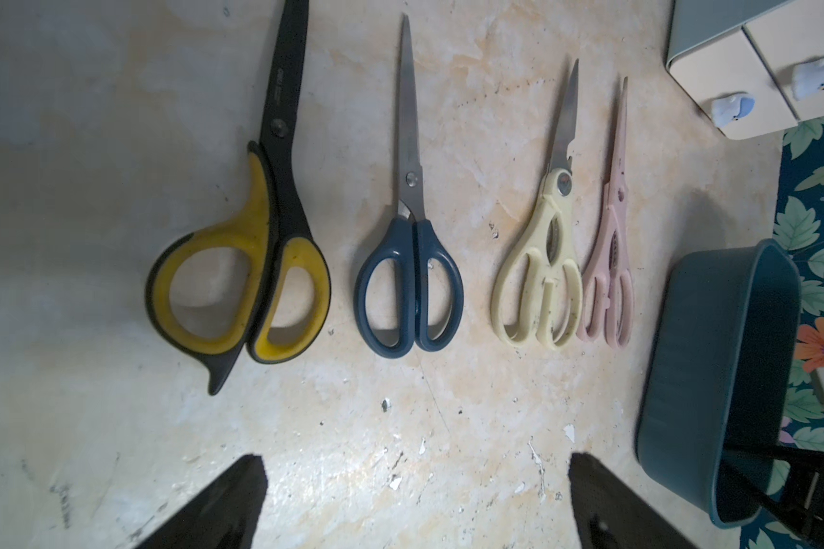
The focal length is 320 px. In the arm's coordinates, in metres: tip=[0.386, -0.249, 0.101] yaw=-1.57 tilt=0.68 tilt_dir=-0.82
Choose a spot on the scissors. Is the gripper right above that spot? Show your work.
Scissors: at (270, 230)
Spot straight below the gripper: (340, 388)
Error right in the image ≈ -0.034 m
Error up in the image ≈ 0.073 m
Image right, in the arm's axes = (cos(yaw), sin(yaw)) = (cos(-1.57), sin(-1.57)) = (0.001, -1.000)
Image up, in the arm's axes = (-sin(yaw), cos(yaw)) = (1.000, 0.001)
Move = error right · image right + error up · image up = -0.034 · (0.001, -1.000) + 0.073 · (1.000, 0.001) = (0.073, 0.034) m
New position = tip + move = (0.386, -0.249) + (0.073, 0.034) = (0.459, -0.215) m
Length of the move = √(0.073² + 0.034²) = 0.081 m
Lined up (within 0.02 m)? 0.081 ≥ 0.02, so no
